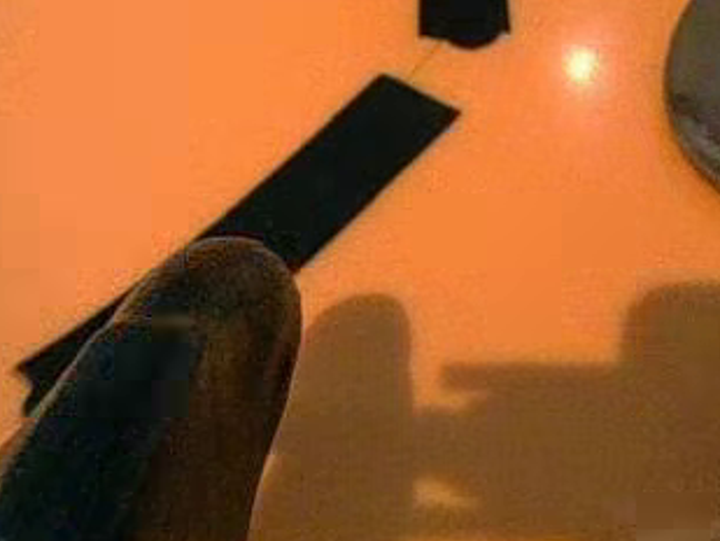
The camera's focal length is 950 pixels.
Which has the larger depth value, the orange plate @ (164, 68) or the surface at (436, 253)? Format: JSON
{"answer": "orange plate @ (164, 68)"}
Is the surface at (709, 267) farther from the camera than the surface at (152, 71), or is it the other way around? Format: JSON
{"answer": "surface at (152, 71)"}
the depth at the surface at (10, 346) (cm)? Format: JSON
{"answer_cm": 13.3}
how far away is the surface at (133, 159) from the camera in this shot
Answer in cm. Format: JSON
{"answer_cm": 15.3}
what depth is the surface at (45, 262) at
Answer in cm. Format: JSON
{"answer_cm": 14.2}
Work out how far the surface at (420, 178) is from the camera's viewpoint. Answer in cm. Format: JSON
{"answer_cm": 14.7}
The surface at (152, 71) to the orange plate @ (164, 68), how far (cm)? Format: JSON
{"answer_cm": 0.2}
